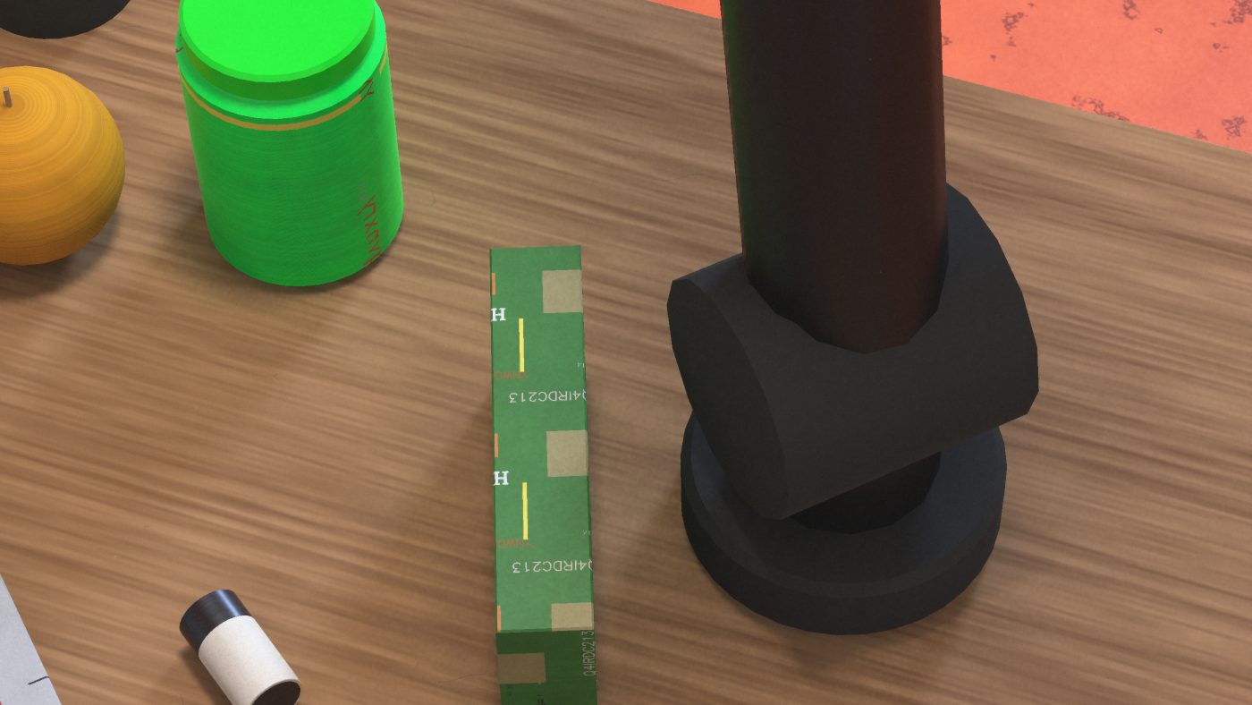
Which is farther from the spot the photo was taken from, the spot at column 511, row 155 or the box at column 541, row 479?
The spot at column 511, row 155 is the more distant one.
Give me the depth of the battery at column 238, row 652.
4 feet.
Would you say the spot at column 1240, row 119 is behind the spot at column 769, row 624, depth-wise, from the camera's view? Return a boolean.
true
Does the spot at column 773, row 445 appear closer to the camera than the spot at column 241, row 327 in this picture? Return a boolean.
true
Could you work out the distance between the spot at column 882, row 596 and the spot at column 511, row 155?
Straight line: 1 foot.
How far is the spot at column 882, row 596 from me, looking through this camera?
Approximately 4 feet.
Tell me the distance between the camera and the spot at column 255, row 164.
Roughly 4 feet from the viewpoint.
